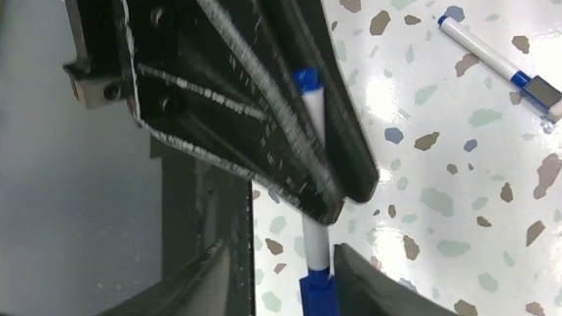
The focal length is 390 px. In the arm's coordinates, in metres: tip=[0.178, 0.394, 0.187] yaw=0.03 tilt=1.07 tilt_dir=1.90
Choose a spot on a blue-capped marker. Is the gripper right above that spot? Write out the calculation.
Blue-capped marker: pixel (546, 98)
Going straight down, the gripper lands at: (386, 251)
Offset right in the image ≈ 0.112 m
Offset up in the image ≈ 0.099 m
Image right, in the arm's axes = (cos(yaw), sin(yaw)) = (cos(0.03), sin(0.03)) = (1.000, 0.030)
Image up, in the arm's axes = (-sin(yaw), cos(yaw)) = (-0.030, 1.000)
Move = offset right × image right + offset up × image up = 0.112 × (1.000, 0.030) + 0.099 × (-0.030, 1.000) = (0.109, 0.102) m
Goal = tip + move = (0.178, 0.394) + (0.109, 0.102) = (0.287, 0.496) m
Distance to move = √(0.109² + 0.102²) = 0.149 m
Lined up (within 0.02 m)? 0.149 ≥ 0.02, so no
